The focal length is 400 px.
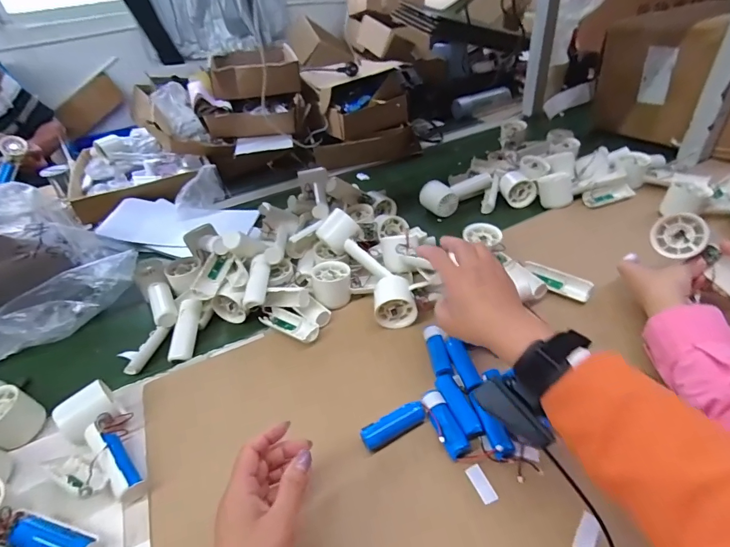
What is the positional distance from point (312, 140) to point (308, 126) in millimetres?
79

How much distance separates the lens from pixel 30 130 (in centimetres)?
126.0

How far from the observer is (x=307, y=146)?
967mm

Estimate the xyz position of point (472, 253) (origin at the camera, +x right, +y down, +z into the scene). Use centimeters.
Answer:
(11.5, -2.1, 42.9)

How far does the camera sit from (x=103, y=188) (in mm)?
942

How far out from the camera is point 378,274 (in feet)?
1.96

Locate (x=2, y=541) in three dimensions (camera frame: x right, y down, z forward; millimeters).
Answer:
(-337, 249, 373)

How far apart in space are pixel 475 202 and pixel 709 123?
478mm

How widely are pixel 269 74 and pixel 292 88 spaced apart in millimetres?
57

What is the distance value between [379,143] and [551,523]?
2.661 feet

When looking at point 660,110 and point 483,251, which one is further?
point 660,110

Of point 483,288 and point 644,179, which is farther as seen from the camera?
point 644,179

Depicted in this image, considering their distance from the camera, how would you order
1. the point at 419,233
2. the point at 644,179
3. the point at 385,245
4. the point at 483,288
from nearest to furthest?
the point at 483,288, the point at 385,245, the point at 419,233, the point at 644,179

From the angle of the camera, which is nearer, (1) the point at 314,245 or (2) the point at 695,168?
(1) the point at 314,245

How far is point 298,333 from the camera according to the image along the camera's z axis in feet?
1.77

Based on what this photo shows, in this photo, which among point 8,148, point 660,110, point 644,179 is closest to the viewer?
point 644,179

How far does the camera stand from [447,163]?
3.204 ft

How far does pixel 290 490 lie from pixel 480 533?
0.618ft

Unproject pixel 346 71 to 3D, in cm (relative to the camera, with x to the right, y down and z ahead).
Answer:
(-4.6, -49.5, 98.4)

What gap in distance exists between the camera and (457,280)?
0.41 metres

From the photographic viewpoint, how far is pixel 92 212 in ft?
2.80

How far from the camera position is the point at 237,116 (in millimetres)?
909

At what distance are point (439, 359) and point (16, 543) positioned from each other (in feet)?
1.52
